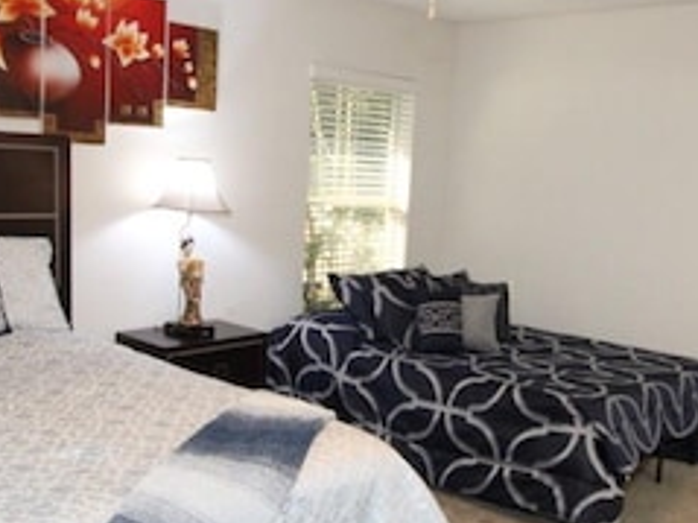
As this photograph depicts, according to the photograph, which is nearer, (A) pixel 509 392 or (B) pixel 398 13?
(A) pixel 509 392

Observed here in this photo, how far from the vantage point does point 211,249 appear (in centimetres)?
466

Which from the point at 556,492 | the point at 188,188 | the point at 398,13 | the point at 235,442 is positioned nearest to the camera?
the point at 235,442

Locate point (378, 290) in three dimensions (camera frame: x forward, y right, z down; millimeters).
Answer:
(4691, 158, 161)

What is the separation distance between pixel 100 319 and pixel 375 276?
146 centimetres

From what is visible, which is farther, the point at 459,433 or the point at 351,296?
the point at 351,296

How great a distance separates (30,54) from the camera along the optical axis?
383 centimetres

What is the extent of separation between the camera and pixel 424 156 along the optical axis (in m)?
5.79

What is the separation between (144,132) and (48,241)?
754 mm

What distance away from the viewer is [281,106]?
16.0 feet

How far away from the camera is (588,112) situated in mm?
5266

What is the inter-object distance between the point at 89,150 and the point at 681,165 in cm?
314

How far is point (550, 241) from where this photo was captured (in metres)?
5.46

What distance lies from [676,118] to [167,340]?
300 cm

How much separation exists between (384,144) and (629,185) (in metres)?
1.51

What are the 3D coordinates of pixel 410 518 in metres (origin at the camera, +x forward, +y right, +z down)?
(2.37, 0.17, 0.70)

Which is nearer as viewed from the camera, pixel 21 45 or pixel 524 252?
pixel 21 45

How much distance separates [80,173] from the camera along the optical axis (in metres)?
4.10

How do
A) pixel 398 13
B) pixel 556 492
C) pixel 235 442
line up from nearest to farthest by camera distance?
pixel 235 442 → pixel 556 492 → pixel 398 13

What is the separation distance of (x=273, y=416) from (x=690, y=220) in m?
3.29

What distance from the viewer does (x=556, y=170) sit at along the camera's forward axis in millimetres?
5423

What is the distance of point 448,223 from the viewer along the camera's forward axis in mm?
5980

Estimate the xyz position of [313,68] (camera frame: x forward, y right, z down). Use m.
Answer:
(5.00, -0.19, -1.07)
